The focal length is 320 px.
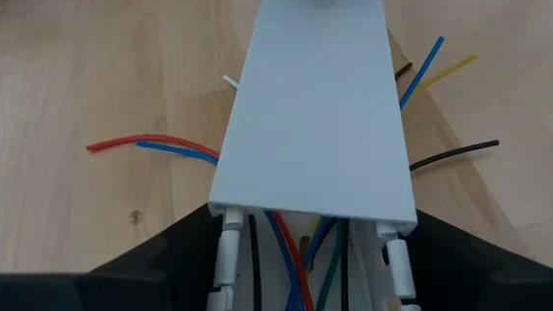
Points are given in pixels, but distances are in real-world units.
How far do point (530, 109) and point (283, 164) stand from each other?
0.457ft

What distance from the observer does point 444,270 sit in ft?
0.229

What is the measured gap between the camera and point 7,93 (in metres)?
0.167

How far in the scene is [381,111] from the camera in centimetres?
9.2

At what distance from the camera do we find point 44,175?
0.141m

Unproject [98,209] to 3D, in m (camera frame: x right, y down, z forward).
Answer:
(-0.075, 0.023, 0.133)

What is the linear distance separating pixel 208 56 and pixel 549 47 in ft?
0.611

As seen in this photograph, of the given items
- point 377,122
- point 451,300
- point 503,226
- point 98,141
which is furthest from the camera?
point 98,141

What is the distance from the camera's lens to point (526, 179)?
0.431ft

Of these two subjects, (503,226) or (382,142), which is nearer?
(382,142)

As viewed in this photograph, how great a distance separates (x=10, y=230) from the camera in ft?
0.425

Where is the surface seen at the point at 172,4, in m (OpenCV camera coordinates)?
(-0.066, -0.096, 0.198)

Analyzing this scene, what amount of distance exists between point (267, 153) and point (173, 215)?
2.61 inches

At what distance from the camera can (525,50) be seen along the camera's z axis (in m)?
0.167

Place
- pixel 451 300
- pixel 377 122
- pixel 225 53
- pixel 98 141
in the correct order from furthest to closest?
pixel 225 53, pixel 98 141, pixel 377 122, pixel 451 300

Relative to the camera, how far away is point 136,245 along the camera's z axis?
12.5cm

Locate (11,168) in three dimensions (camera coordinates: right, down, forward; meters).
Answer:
(-0.122, 0.006, 0.144)

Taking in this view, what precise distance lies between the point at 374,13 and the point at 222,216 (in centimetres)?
9.5

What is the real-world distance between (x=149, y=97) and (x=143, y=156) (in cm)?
3.5

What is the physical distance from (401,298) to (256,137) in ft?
0.178

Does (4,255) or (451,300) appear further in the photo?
(4,255)

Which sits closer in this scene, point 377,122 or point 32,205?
point 377,122

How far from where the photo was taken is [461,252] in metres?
0.065
